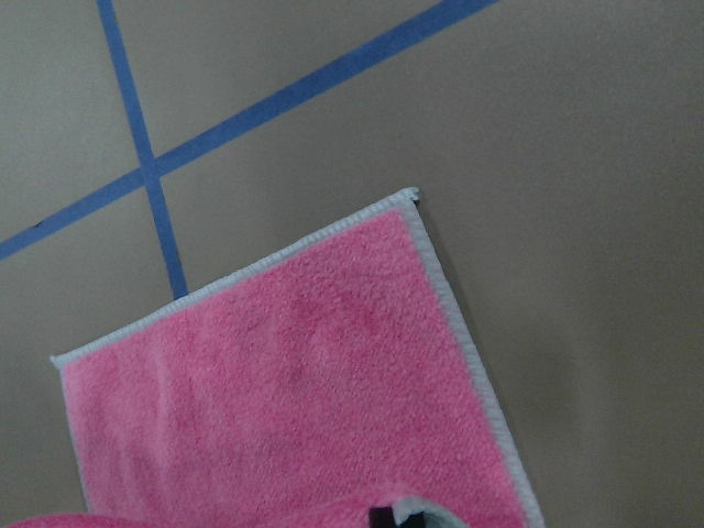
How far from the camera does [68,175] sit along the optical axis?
0.949 feet

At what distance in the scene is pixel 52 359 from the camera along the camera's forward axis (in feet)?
0.983

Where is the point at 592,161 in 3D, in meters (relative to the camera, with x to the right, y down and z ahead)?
(0.084, -0.035, 0.178)

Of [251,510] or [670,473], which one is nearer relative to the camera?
[670,473]

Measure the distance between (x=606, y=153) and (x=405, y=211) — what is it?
2.94 inches

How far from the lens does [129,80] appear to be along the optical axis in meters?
0.267

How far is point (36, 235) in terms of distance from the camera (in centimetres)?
30.2

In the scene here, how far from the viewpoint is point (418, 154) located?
0.204 meters

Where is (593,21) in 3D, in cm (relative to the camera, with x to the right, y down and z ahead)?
(8.4, -8.4, 17.6)

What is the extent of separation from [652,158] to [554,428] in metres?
0.101

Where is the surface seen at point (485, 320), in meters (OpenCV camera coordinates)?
(0.051, 0.022, 0.195)

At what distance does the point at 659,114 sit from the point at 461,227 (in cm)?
7.5

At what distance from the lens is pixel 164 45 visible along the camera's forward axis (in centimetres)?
25.6

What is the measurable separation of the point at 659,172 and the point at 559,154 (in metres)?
0.032

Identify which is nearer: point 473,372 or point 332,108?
point 473,372

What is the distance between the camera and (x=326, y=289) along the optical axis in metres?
0.222

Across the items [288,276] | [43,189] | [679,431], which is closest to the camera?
[679,431]

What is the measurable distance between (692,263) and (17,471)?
38.0 cm

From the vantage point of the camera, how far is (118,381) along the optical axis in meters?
0.276

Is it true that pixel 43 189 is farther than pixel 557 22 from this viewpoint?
Yes

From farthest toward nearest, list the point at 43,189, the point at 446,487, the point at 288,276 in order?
the point at 43,189 → the point at 288,276 → the point at 446,487

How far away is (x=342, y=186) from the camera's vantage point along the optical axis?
8.58 inches

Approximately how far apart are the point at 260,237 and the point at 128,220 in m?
0.084
